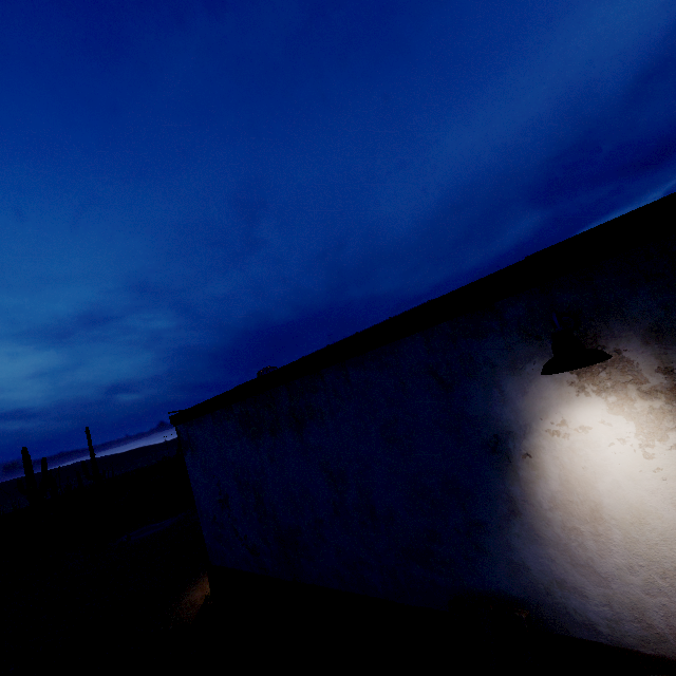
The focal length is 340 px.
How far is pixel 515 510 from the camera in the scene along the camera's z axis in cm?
336

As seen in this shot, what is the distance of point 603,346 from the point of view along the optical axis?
2.80m

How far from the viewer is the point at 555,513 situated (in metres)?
3.14

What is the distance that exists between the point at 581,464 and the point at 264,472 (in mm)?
4722

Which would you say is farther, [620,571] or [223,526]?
[223,526]

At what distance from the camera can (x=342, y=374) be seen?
15.1ft

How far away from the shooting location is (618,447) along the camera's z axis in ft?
9.19

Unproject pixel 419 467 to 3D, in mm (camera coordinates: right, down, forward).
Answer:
(967, 1529, 3994)

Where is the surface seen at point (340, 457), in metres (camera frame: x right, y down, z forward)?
(0.04, 1.69, 4.78)

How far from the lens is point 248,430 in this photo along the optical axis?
614cm

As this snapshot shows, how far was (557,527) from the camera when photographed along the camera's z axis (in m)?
3.14

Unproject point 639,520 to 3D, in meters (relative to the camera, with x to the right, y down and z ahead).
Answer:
(2.46, 1.49, 2.76)

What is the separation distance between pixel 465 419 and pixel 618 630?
6.82ft

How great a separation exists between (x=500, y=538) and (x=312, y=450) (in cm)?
267

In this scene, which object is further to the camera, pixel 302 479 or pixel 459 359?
pixel 302 479

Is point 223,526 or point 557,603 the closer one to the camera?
point 557,603

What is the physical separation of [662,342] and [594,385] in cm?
55

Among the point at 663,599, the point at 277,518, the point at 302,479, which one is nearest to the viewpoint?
the point at 663,599

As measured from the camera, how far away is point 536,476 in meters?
3.21

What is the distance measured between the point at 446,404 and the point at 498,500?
1.07m

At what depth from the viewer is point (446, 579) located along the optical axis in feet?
12.8

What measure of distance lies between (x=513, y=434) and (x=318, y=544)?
11.8 feet

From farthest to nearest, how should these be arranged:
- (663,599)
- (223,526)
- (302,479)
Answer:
(223,526)
(302,479)
(663,599)
